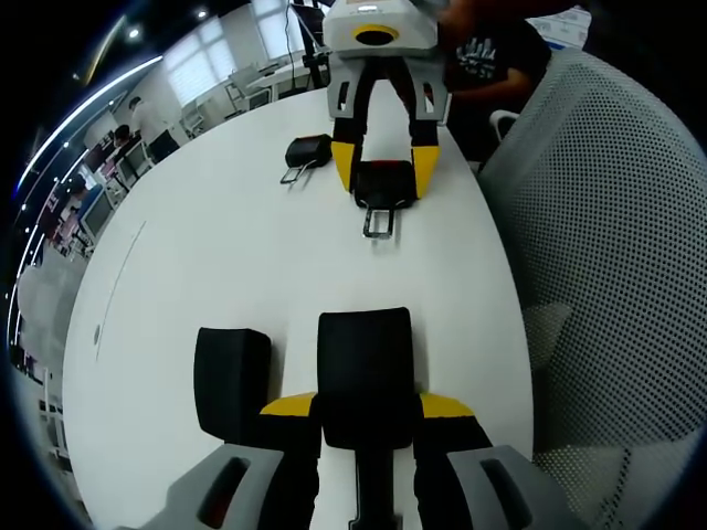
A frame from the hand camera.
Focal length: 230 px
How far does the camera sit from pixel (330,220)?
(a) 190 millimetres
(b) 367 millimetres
(a) 190 millimetres
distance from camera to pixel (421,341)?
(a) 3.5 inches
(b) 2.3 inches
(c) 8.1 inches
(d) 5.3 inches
(d) 5.3 inches
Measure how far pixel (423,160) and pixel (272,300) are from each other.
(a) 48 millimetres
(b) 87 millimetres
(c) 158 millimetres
(c) 158 millimetres
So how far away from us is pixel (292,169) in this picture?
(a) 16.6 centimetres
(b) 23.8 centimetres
(b) 23.8 centimetres
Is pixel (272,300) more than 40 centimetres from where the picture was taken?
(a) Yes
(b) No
(b) No
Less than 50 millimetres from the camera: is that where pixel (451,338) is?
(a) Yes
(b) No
(b) No
